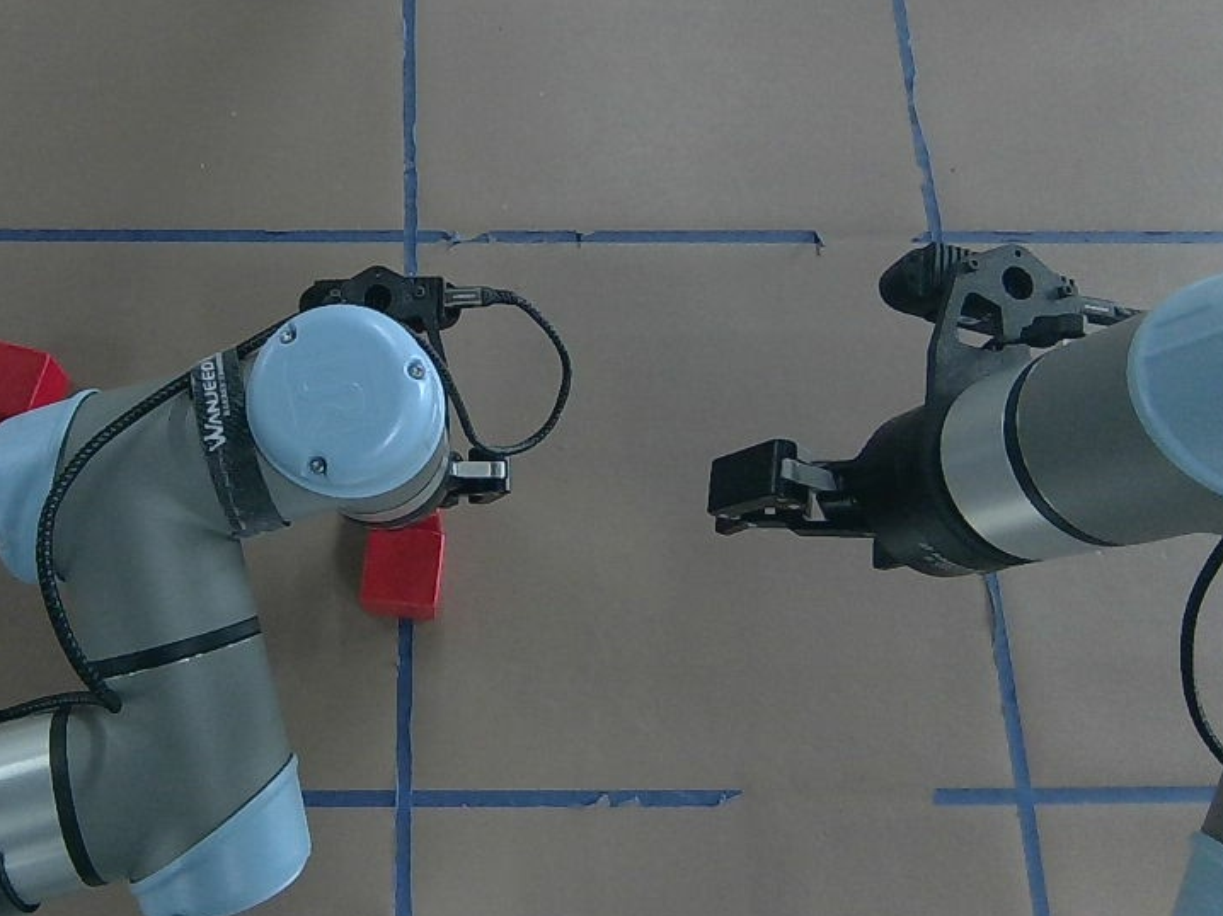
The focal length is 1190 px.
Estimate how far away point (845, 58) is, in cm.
96.2
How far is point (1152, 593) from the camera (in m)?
0.804
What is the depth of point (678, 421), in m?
0.850
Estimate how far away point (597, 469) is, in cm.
83.3
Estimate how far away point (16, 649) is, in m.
0.783
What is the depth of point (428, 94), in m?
0.941
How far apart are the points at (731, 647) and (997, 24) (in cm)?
56.8
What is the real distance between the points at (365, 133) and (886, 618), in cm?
51.9
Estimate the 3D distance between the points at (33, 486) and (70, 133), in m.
0.519
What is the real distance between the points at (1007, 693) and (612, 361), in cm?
34.1
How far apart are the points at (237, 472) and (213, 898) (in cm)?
16.8
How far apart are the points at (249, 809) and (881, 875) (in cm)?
46.1
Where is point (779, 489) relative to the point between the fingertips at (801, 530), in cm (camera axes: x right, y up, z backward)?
-4.3, 3.2, 10.7
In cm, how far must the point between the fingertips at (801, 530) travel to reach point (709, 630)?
17.9
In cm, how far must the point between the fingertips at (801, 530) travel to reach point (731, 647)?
18.2
